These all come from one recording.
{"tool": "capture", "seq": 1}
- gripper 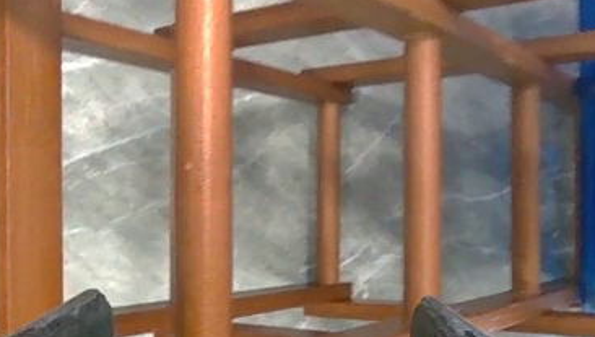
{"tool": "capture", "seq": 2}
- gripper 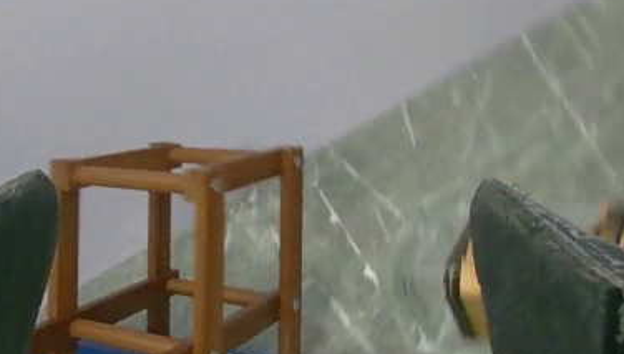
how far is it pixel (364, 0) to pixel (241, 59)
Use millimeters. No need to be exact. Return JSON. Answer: {"result_mm": 129}
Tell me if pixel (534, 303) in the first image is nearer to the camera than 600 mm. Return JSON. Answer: {"result": true}
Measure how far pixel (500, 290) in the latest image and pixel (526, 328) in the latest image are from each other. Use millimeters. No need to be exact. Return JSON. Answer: {"result_mm": 13}
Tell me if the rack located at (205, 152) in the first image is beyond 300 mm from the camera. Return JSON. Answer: {"result": false}
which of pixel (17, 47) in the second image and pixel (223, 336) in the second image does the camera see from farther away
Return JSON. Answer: {"result": "pixel (17, 47) in the second image"}
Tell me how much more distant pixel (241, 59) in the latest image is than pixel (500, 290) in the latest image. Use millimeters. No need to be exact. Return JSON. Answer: {"result_mm": 528}
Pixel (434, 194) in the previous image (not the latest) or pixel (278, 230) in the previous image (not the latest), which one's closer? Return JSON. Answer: {"result": "pixel (434, 194) in the previous image (not the latest)"}
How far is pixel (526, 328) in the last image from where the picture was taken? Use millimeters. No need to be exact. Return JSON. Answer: {"result_mm": 121}
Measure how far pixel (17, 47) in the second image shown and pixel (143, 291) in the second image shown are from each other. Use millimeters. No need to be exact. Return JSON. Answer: {"result_mm": 225}
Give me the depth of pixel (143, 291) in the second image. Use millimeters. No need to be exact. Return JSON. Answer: {"result_mm": 559}
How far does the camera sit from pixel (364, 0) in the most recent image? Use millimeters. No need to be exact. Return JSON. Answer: {"result_mm": 672}
